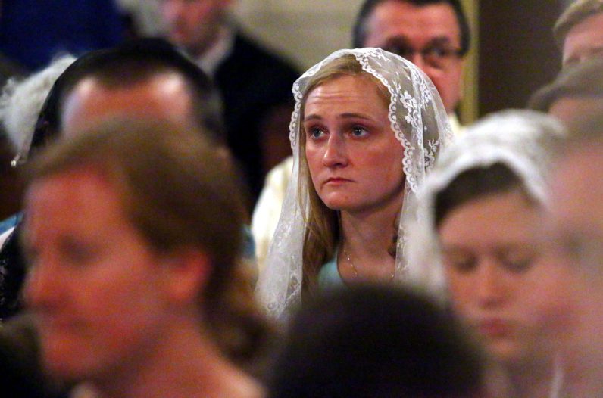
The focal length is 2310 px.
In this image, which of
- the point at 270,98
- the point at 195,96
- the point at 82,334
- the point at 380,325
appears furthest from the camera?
the point at 270,98

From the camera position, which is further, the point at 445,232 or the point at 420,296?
the point at 445,232

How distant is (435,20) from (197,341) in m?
5.12

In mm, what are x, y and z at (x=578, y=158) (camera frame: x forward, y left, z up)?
(3990, -479, 70)

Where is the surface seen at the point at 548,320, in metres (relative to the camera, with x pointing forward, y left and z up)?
(3.94, -0.42, -0.21)

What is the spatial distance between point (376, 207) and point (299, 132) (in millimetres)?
503

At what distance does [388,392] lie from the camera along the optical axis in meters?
3.11

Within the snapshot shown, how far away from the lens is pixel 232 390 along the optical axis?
12.7 ft

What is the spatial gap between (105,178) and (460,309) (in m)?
0.67

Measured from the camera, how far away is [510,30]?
11945 mm

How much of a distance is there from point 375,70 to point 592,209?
3073 millimetres

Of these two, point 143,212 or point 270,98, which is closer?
point 143,212

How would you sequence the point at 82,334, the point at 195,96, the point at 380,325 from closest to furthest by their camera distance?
the point at 380,325 → the point at 82,334 → the point at 195,96

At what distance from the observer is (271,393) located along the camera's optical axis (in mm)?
3281

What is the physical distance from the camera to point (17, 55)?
36.7 ft

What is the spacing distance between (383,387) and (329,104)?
12.4 ft

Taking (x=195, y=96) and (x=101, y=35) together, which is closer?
(x=195, y=96)

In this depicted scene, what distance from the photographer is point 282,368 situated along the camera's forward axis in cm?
324

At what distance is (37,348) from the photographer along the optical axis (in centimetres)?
468

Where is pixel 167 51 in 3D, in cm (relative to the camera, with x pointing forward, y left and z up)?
(734, 43, 47)

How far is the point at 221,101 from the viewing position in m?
11.2

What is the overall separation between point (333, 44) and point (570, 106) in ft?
26.8

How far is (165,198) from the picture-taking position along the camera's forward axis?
391 centimetres
